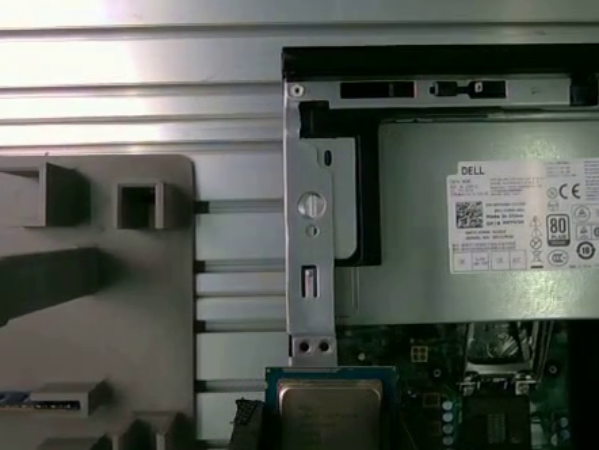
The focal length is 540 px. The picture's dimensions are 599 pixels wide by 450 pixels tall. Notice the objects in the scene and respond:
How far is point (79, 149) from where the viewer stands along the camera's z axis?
1.180ft

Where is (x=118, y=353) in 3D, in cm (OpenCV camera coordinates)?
(-11.9, 8.4, 35.3)

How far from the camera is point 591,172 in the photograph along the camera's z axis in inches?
7.99

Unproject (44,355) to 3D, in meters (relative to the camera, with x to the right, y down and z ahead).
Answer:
(-0.168, 0.086, 0.352)

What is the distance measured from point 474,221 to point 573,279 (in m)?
0.044

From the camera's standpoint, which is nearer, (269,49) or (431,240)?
(431,240)

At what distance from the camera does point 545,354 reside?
13.50 inches

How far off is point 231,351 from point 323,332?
18.5cm

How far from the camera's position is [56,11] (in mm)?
359

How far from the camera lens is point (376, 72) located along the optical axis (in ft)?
0.628

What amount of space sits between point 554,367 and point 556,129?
7.99 inches

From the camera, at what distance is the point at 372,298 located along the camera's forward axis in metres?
0.202

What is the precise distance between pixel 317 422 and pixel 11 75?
12.99 inches

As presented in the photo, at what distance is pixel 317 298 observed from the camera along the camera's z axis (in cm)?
18.8

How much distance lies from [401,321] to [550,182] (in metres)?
0.078

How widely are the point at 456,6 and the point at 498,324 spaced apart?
21.5cm

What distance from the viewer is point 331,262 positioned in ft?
0.619

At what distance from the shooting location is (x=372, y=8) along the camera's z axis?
0.360 meters

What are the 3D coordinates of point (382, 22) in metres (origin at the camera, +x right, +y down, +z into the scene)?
(0.057, -0.138, 0.360)

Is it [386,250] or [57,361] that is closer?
[386,250]
